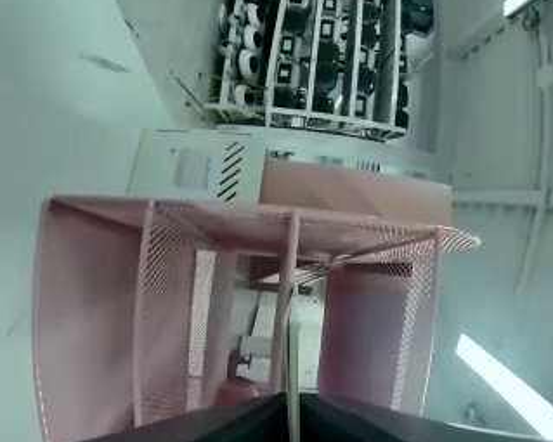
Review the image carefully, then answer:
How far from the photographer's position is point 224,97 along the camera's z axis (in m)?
2.453

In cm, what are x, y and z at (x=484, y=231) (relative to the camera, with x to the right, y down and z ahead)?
(203.2, 3.7, 214.5)

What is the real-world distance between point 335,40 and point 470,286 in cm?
291.1

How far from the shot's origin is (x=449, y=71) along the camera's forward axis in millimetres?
2719

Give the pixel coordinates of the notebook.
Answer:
(293, 378)

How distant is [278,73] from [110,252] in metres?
2.811

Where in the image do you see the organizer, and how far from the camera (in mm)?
[94,326], 183 mm

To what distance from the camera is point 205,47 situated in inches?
85.40

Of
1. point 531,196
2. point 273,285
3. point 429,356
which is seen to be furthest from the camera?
point 273,285

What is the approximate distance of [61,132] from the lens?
5.86 inches

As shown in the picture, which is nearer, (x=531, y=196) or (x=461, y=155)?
(x=531, y=196)

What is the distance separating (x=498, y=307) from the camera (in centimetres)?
175.9

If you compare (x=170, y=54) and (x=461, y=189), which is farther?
(x=461, y=189)

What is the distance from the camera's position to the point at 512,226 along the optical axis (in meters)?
1.792

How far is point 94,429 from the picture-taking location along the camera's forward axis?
0.156 metres

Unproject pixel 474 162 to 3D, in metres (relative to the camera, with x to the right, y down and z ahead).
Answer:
(2.118, -0.712, 2.430)

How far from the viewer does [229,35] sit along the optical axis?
2.382 metres

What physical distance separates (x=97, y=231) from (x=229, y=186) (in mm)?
118

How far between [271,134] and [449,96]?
87.58 inches
